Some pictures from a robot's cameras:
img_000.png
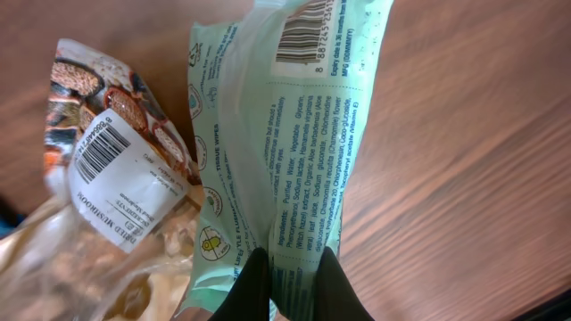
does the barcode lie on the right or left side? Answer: left
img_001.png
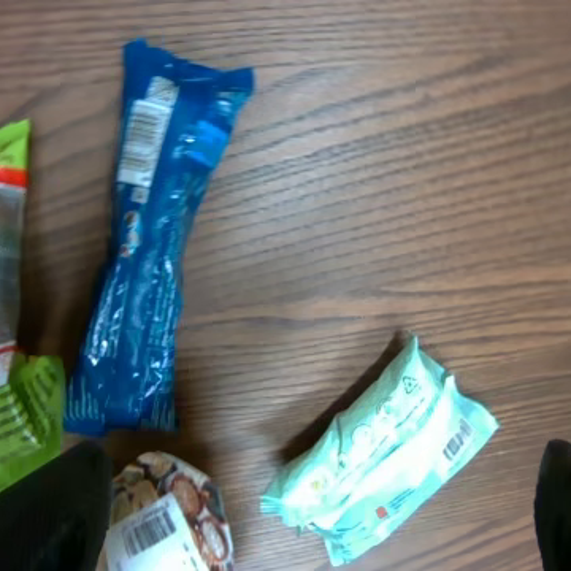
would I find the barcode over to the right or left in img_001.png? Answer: right
